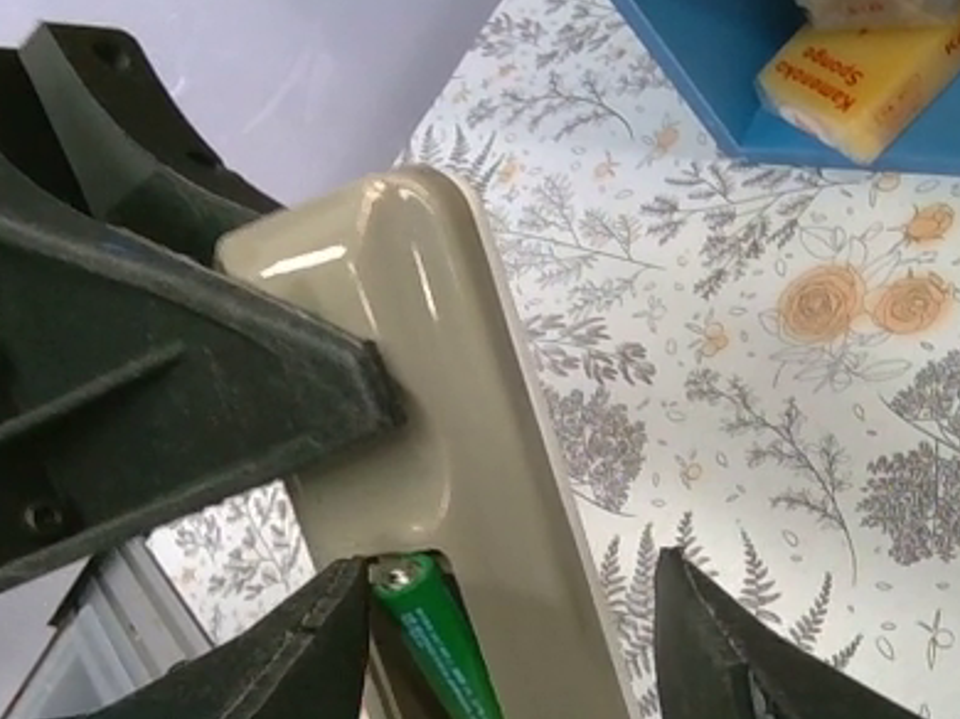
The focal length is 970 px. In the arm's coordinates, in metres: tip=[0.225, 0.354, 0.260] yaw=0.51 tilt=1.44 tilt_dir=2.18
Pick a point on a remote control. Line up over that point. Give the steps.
Remote control: pixel (496, 424)
Spot straight below the gripper: (511, 583)
Gap right in the image ≈ 0.011 m
Gap up in the image ≈ 0.016 m
Image right, in the arm's axes = (cos(yaw), sin(yaw)) = (cos(0.51), sin(0.51)) = (0.873, 0.488)
Image up, in the arm's axes = (-sin(yaw), cos(yaw)) = (-0.488, 0.873)
Move = gap right × image right + gap up × image up = 0.011 × (0.873, 0.488) + 0.016 × (-0.488, 0.873) = (0.002, 0.019) m
Goal = tip + move = (0.225, 0.354) + (0.002, 0.019) = (0.227, 0.373) m
Length of the move = √(0.002² + 0.019²) = 0.019 m
Lined up before the move (within 0.02 m)? 0.019 < 0.02, so yes
